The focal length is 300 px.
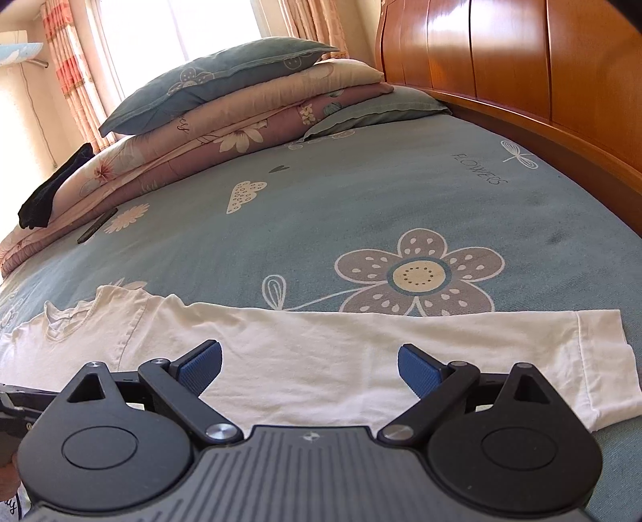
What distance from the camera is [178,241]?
438mm

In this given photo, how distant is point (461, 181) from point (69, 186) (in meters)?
1.157

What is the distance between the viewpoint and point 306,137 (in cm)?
74.6

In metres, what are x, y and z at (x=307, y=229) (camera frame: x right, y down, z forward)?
(-0.005, -0.057, 0.363)

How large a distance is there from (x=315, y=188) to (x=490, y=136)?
374 millimetres

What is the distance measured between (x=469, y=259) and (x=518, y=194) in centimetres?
15.4

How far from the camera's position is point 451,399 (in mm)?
70

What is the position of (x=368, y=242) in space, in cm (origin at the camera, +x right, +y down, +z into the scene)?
(6.0, -3.5, 31.3)

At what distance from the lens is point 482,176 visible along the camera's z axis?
360mm

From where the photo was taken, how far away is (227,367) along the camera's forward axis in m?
0.223

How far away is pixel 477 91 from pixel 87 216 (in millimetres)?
1233

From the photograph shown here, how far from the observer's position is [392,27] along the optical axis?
2.799ft

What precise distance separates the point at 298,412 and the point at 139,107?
0.857 meters

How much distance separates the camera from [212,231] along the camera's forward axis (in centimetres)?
43.2

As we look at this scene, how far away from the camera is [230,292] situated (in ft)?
1.004

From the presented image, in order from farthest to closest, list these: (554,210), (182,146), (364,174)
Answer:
(182,146) > (364,174) > (554,210)

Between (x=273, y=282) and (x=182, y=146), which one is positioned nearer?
(x=273, y=282)

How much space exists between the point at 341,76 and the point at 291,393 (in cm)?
80.0

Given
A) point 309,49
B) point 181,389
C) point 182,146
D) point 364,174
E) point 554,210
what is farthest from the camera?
point 182,146

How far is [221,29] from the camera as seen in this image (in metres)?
1.690

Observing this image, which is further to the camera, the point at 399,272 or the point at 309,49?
the point at 309,49

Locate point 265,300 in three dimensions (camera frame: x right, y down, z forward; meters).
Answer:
(-0.045, 0.024, 0.284)

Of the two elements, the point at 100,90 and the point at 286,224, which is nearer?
the point at 286,224
